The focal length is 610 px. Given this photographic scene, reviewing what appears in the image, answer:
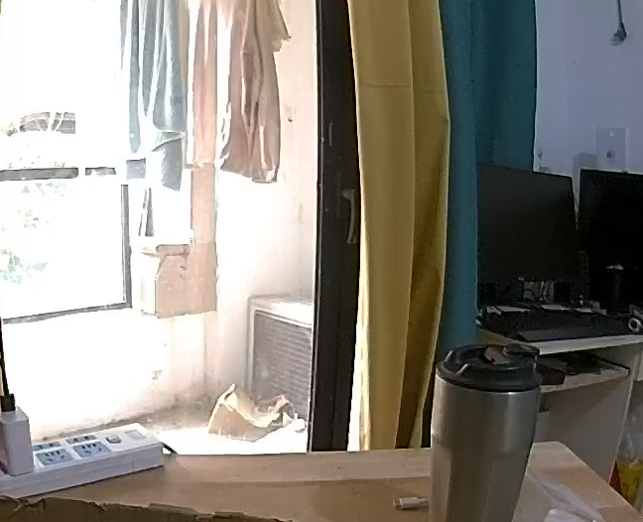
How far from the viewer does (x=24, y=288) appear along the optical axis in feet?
7.378

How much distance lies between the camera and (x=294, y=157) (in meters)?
1.858

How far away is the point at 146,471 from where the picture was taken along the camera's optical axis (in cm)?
60.2

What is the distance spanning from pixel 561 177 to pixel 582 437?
76.5 cm

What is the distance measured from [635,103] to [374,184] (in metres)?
1.406

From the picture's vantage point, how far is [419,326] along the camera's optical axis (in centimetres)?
121.3

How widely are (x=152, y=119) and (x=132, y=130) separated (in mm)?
102

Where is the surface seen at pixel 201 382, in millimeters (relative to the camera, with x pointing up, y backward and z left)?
(-565, -2778, 556)

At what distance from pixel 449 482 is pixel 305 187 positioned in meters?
1.455

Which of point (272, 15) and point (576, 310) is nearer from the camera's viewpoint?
point (576, 310)

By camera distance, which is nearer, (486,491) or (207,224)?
(486,491)

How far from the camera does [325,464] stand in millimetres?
645

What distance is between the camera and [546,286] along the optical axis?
185.2 centimetres

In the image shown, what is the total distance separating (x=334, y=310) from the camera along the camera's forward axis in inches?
58.17

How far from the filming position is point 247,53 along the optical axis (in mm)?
1841

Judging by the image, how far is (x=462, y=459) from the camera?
17.82 inches

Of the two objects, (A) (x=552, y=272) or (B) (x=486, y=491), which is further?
(A) (x=552, y=272)

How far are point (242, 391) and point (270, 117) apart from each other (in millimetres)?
1407

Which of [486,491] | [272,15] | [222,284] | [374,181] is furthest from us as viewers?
[222,284]

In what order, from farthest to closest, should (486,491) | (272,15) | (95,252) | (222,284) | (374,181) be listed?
1. (222,284)
2. (95,252)
3. (272,15)
4. (374,181)
5. (486,491)

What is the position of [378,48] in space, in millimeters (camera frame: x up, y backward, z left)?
(407, -1122, -120)

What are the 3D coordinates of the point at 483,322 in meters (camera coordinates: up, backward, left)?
(-0.133, -1.434, -0.392)

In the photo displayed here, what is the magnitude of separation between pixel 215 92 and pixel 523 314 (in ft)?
3.753
